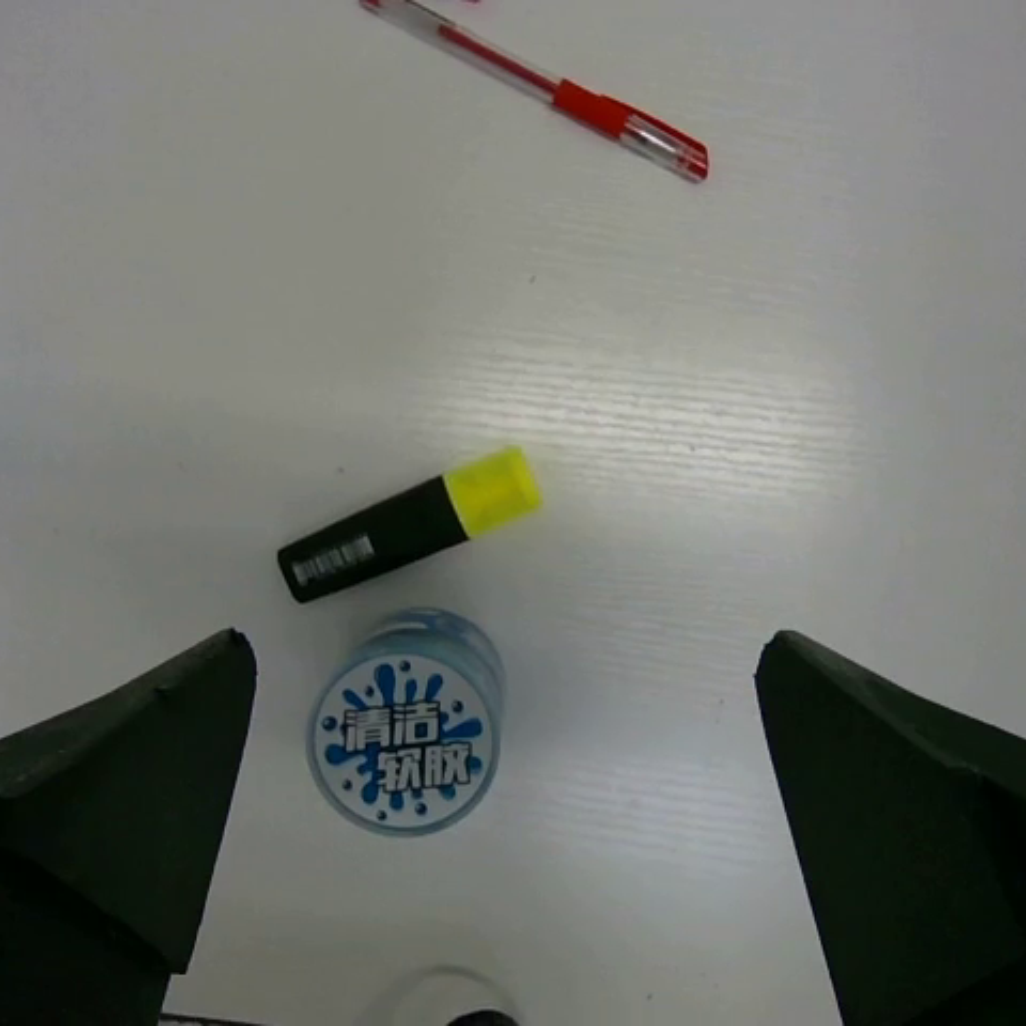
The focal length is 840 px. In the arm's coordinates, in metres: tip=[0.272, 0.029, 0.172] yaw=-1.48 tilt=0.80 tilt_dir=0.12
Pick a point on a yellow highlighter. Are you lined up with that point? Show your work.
Yellow highlighter: pixel (488, 492)
Spot straight below the gripper: (519, 553)
Error right in the image ≈ -0.012 m
Error up in the image ≈ 0.024 m
Image right, in the arm's axes = (cos(yaw), sin(yaw)) = (cos(-1.48), sin(-1.48)) = (0.091, -0.996)
Image up, in the arm's axes = (-sin(yaw), cos(yaw)) = (0.996, 0.091)
Move = error right · image right + error up · image up = -0.012 · (0.091, -0.996) + 0.024 · (0.996, 0.091) = (0.023, 0.014) m
New position = tip + move = (0.272, 0.029) + (0.023, 0.014) = (0.295, 0.043) m
Length of the move = √(0.023² + 0.014²) = 0.027 m
Lined up (within 0.02 m)? 0.027 ≥ 0.02, so no
